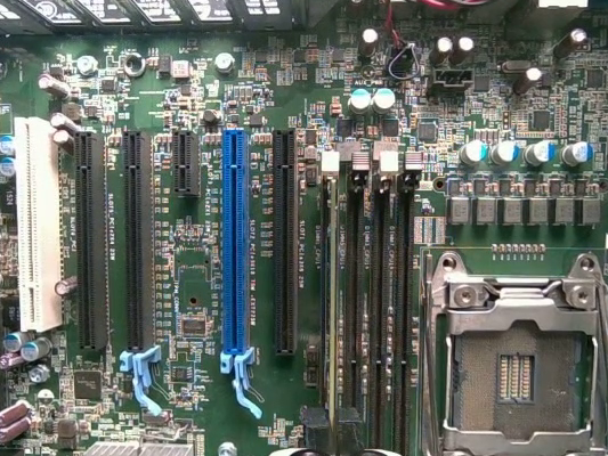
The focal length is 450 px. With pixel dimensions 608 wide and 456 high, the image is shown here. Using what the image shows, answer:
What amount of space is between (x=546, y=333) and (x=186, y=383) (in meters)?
0.155

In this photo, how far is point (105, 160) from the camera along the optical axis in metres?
0.195

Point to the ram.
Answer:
(331, 302)

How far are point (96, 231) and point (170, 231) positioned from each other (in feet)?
0.098

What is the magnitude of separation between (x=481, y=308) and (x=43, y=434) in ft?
0.656

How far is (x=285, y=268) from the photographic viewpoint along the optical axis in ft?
0.605

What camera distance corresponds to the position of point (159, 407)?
0.180 meters

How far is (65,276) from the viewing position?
19.6 cm

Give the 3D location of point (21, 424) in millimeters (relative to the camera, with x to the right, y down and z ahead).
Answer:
(-125, 87, 193)

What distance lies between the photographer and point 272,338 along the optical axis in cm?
19.2

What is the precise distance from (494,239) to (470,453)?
0.296ft

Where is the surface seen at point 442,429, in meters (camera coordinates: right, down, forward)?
(0.059, 0.086, 0.186)

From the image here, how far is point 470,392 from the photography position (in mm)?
184

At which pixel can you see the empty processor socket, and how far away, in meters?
(515, 369), 0.184 meters

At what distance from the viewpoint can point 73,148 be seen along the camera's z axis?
187 mm

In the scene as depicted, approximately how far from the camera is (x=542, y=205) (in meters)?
0.180
